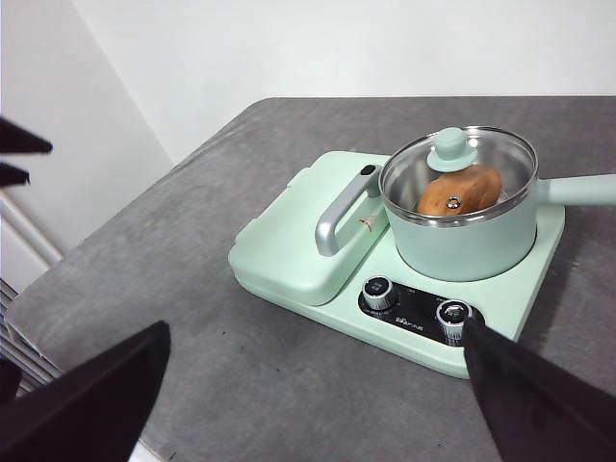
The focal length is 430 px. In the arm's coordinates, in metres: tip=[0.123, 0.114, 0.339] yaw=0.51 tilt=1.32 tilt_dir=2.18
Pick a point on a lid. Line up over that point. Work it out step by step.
Lid: pixel (449, 149)
Spot straight below the gripper: below the picture
Error right in the picture ≈ 0.091 m
Error up in the picture ≈ 0.304 m
Picture right, in the arm's axes = (cos(yaw), sin(yaw)) = (cos(0.51), sin(0.51)) = (0.873, 0.488)
Picture up, in the arm's axes = (-sin(yaw), cos(yaw)) = (-0.488, 0.873)
Move = error right × picture right + error up × picture up = 0.091 × (0.873, 0.488) + 0.304 × (-0.488, 0.873) = (-0.069, 0.310) m
Target = tip + move = (0.123, 0.114) + (-0.069, 0.310) = (0.054, 0.424) m
Length of the move = √((-0.069)² + 0.310²) = 0.318 m
Lined up to begin with (within 0.02 m)? 0.318 ≥ 0.02, so no
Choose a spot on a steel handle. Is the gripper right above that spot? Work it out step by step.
Steel handle: pixel (367, 180)
Spot straight below the gripper: below the picture
Error right in the picture ≈ 0.002 m
Error up in the picture ≈ 0.372 m
Picture right, in the arm's axes = (cos(yaw), sin(yaw)) = (cos(0.51), sin(0.51)) = (0.873, 0.488)
Picture up, in the arm's axes = (-sin(yaw), cos(yaw)) = (-0.488, 0.873)
Move = error right × picture right + error up × picture up = 0.002 × (0.873, 0.488) + 0.372 × (-0.488, 0.873) = (-0.180, 0.326) m
Target = tip + move = (0.123, 0.114) + (-0.180, 0.326) = (-0.057, 0.440) m
Length of the move = √((-0.180)² + 0.326²) = 0.372 m
Lined up (within 0.02 m)? 0.372 ≥ 0.02, so no
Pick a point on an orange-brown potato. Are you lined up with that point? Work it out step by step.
Orange-brown potato: pixel (477, 185)
Spot straight below the gripper: below the picture
Error right in the picture ≈ 0.110 m
Error up in the picture ≈ 0.296 m
Picture right, in the arm's axes = (cos(yaw), sin(yaw)) = (cos(0.51), sin(0.51)) = (0.873, 0.488)
Picture up, in the arm's axes = (-sin(yaw), cos(yaw)) = (-0.488, 0.873)
Move = error right × picture right + error up × picture up = 0.110 × (0.873, 0.488) + 0.296 × (-0.488, 0.873) = (-0.048, 0.312) m
Target = tip + move = (0.123, 0.114) + (-0.048, 0.312) = (0.075, 0.426) m
Length of the move = √((-0.048)² + 0.312²) = 0.316 m
Lined up (within 0.02 m)? 0.316 ≥ 0.02, so no
